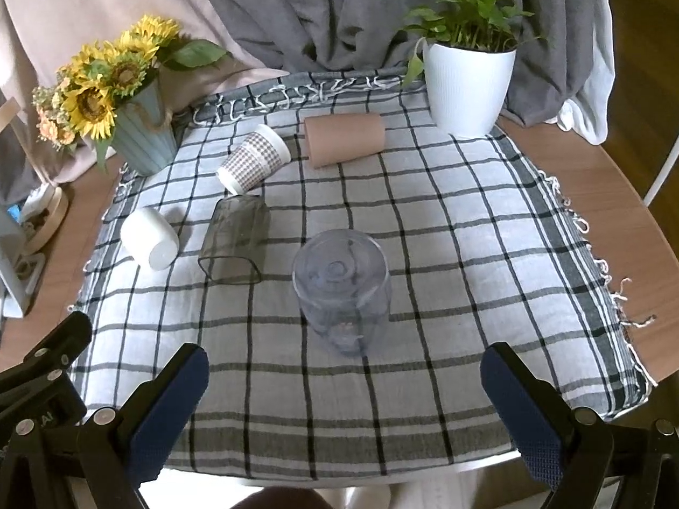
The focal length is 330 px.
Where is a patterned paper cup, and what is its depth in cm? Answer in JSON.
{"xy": [263, 151], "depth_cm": 42.7}
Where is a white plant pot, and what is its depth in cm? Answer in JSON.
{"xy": [466, 83], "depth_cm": 39.3}
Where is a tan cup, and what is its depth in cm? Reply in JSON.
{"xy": [334, 136], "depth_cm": 42.2}
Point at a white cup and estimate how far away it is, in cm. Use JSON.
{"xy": [149, 238], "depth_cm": 35.7}
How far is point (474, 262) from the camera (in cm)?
34.7
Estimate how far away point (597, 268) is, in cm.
31.1
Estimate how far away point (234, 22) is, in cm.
50.8
